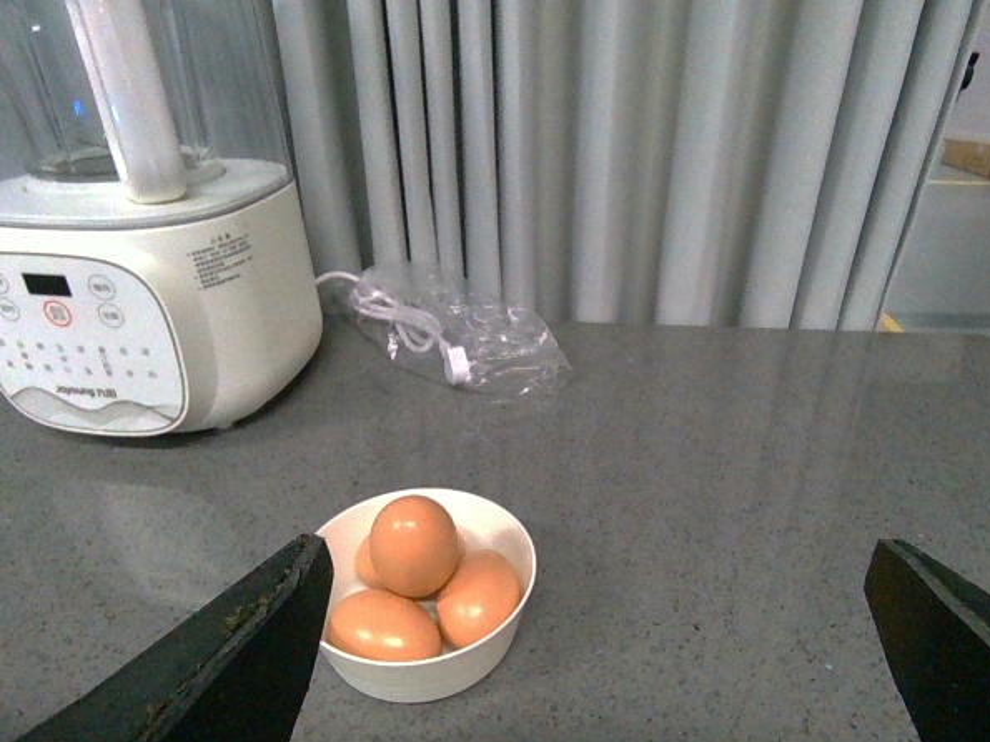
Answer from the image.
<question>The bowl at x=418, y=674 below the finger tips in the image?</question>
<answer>Yes.</answer>
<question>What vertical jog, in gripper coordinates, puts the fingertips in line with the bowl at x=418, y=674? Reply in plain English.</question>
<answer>Move 17.4 cm down.</answer>
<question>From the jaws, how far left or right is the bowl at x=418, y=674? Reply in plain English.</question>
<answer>Best guess: 5.8 cm to the left.</answer>
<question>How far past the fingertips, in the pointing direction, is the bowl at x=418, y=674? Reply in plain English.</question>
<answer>11.4 cm from the fingertips.</answer>
